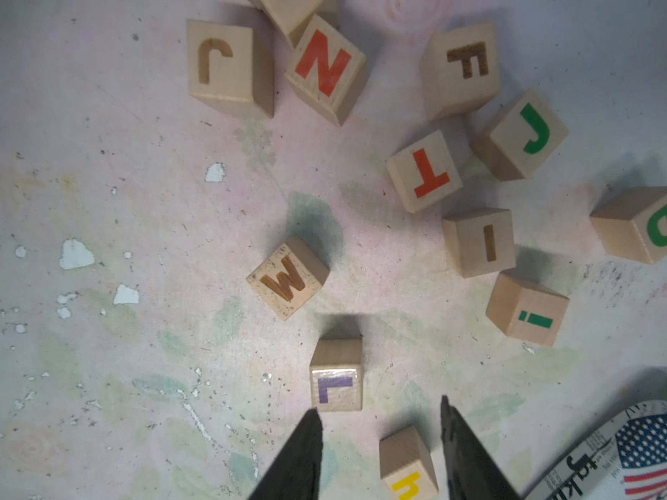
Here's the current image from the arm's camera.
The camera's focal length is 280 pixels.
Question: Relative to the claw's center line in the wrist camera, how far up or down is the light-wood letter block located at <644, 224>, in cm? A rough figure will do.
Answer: up 4

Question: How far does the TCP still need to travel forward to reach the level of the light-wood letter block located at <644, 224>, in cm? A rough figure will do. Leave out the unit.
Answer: 8

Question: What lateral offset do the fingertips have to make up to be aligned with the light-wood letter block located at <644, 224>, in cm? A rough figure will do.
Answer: right 15

